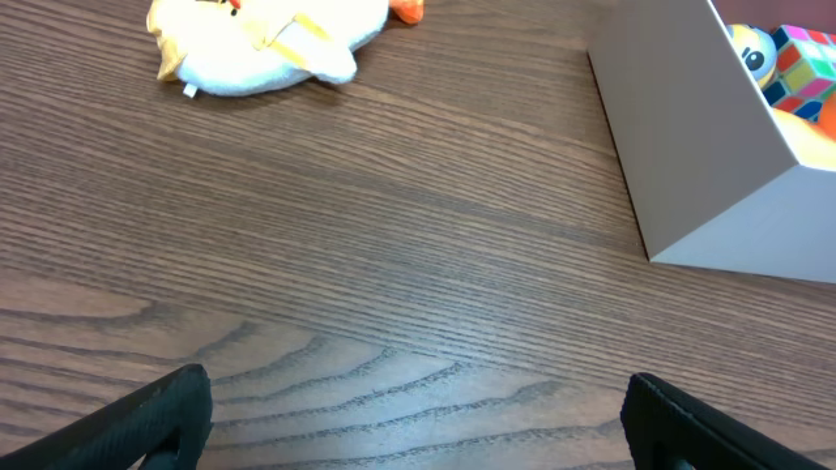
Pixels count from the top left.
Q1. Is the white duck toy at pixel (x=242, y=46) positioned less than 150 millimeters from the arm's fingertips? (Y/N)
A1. N

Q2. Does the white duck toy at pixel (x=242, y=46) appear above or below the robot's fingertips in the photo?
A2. above

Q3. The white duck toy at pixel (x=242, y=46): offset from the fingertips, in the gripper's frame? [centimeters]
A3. left by 9.0 centimeters, then up by 6.5 centimeters, then forward by 16.3 centimeters

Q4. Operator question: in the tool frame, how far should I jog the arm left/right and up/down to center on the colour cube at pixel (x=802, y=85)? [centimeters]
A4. right by 26.9 centimeters, then up by 3.7 centimeters

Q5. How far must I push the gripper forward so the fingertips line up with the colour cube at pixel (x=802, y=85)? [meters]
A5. 0.243 meters

